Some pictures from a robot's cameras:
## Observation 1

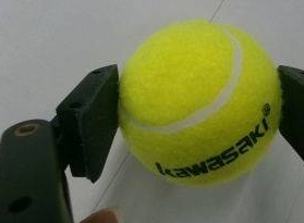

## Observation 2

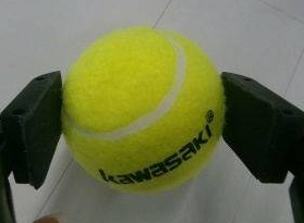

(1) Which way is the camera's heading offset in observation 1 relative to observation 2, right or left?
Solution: Left.
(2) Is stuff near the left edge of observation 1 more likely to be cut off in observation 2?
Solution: Yes.
